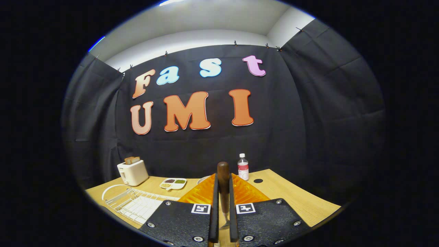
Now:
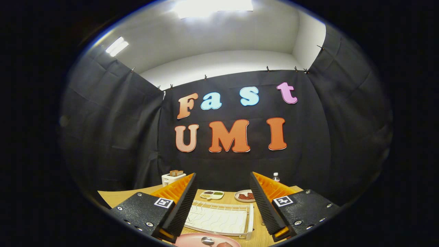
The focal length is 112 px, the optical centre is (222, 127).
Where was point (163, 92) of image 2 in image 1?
[122, 73]
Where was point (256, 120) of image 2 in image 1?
[216, 92]
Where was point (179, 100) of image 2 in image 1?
[136, 78]
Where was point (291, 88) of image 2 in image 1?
[259, 61]
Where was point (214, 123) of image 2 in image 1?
[169, 98]
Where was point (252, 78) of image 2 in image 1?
[216, 51]
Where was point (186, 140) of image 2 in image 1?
[141, 120]
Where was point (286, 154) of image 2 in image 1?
[253, 130]
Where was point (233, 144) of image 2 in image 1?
[190, 120]
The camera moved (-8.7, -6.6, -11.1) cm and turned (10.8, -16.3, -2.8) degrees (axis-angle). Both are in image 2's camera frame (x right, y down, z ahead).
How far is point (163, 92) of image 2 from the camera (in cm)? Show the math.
Match in image 1: (122, 73)
Lens distortion: too large to triangulate
Estimated depth: about 135.7 cm
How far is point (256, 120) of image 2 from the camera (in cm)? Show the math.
Match in image 1: (216, 92)
Lens distortion: too large to triangulate
Estimated depth: about 90.3 cm
